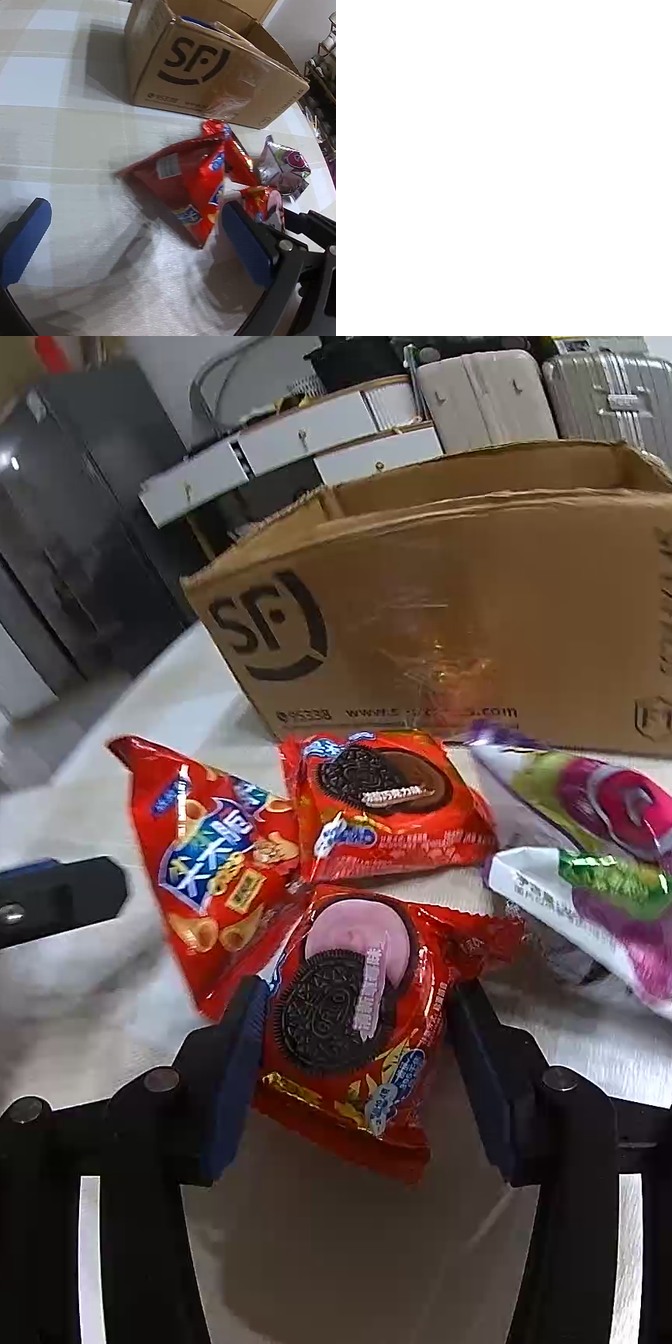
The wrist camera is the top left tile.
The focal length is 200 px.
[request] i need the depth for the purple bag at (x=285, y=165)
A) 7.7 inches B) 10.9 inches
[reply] A
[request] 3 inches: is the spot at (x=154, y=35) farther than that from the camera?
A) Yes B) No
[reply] A
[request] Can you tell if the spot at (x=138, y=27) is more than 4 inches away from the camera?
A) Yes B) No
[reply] A
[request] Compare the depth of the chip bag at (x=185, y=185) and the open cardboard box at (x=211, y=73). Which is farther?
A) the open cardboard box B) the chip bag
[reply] A
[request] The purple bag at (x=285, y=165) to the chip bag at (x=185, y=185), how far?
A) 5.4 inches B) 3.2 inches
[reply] A
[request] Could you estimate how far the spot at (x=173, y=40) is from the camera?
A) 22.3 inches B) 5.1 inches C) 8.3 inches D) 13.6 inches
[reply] B
